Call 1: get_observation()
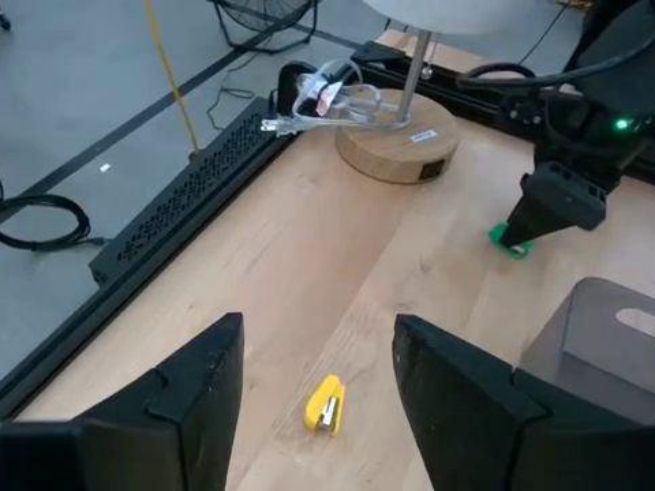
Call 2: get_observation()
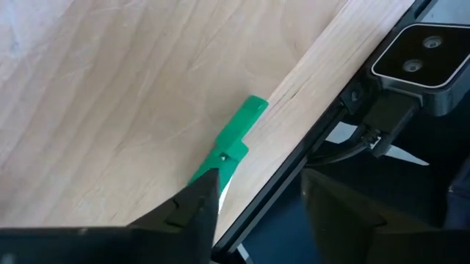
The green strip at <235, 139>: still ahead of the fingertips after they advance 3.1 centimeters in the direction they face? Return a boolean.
False
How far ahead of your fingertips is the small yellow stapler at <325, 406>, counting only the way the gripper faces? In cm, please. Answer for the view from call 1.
16 centimeters.
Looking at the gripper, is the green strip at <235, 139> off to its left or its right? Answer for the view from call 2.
Left.
